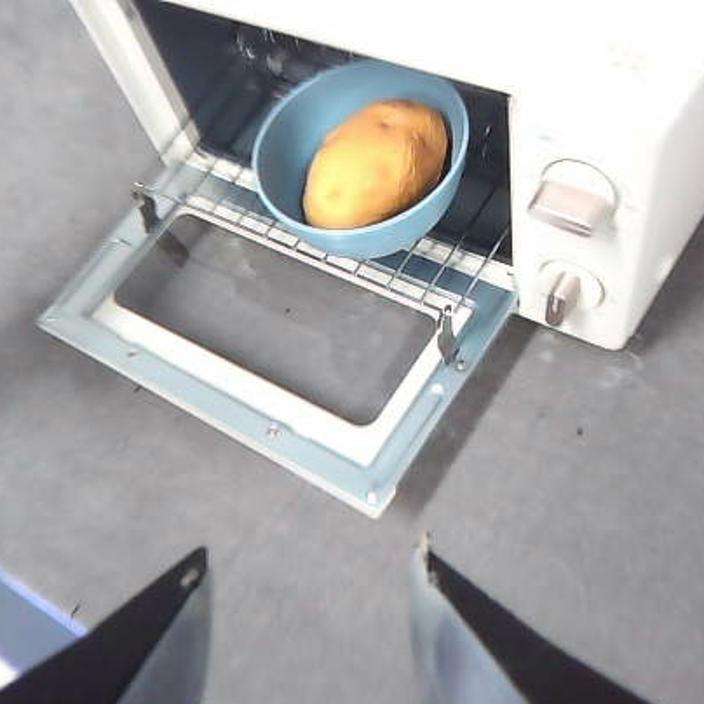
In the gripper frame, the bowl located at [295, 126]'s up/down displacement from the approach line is 0.064 m up.
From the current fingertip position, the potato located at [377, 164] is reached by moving 0.035 m to the right, 0.046 m up and 0.318 m forward.
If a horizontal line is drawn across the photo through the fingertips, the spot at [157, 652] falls below it.
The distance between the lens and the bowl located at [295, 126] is 0.460 m.
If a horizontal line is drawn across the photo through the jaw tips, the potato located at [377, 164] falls above it.
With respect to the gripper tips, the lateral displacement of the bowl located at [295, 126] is 0.009 m to the left.
